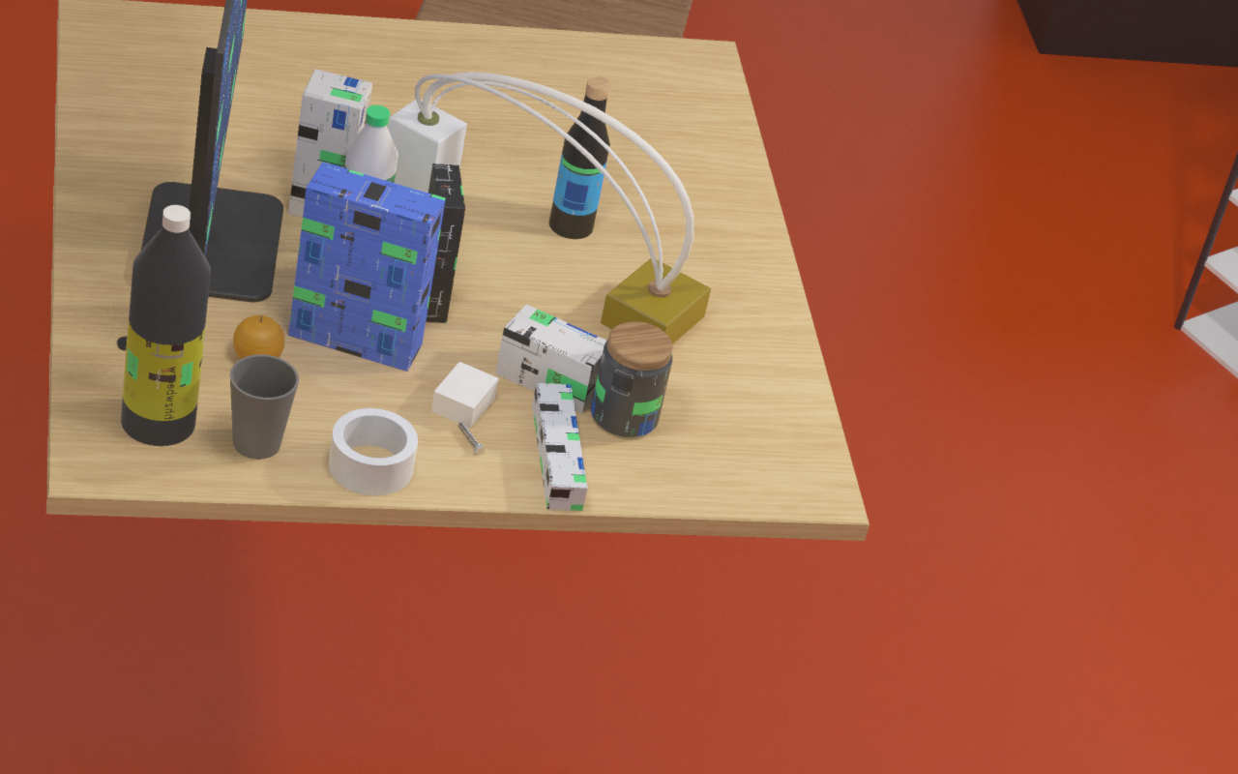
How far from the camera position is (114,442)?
3.494 meters

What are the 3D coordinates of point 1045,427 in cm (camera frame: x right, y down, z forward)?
(74.1, 7.0, 518.0)

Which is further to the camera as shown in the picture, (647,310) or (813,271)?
(813,271)

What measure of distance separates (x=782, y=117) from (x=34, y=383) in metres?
1.665

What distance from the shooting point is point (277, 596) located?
455.2 cm

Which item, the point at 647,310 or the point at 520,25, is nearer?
the point at 647,310

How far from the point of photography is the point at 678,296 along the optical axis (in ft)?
12.483

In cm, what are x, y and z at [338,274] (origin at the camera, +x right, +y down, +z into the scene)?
(-34.1, -13.7, 361.6)

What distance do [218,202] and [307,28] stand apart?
45.5 centimetres

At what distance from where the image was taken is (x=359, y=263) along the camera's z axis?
3.598 m

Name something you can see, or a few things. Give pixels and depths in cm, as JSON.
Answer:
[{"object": "block", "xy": [464, 395], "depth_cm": 361.4}, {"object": "jar", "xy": [632, 379], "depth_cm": 358.9}]

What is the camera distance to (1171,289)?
5.557 meters

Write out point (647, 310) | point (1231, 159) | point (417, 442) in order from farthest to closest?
point (1231, 159)
point (647, 310)
point (417, 442)

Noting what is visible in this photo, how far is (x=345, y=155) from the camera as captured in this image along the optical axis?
3.810 meters

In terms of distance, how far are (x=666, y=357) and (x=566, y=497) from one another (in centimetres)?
21.7

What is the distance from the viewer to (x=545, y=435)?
3.573m

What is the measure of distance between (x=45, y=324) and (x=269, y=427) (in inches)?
62.10

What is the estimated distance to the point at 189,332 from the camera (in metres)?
3.404
